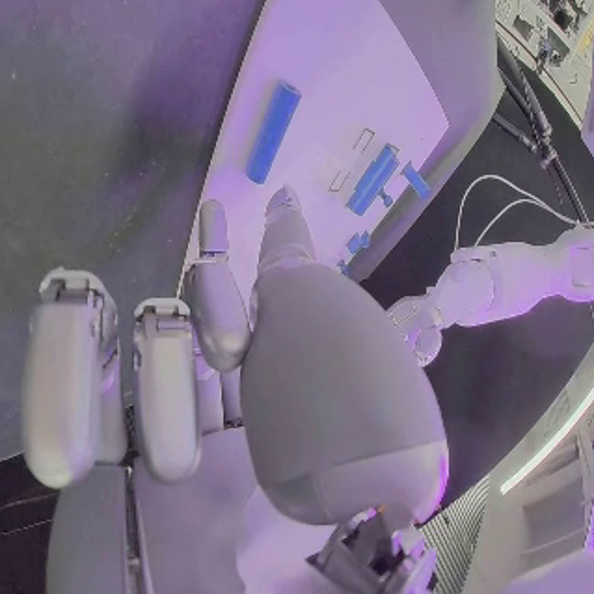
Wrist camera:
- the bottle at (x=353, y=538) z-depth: No bottle visible.
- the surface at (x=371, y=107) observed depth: 18 centimetres.
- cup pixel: Not in this picture.
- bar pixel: (x=272, y=131)
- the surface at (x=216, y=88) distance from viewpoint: 10 centimetres.
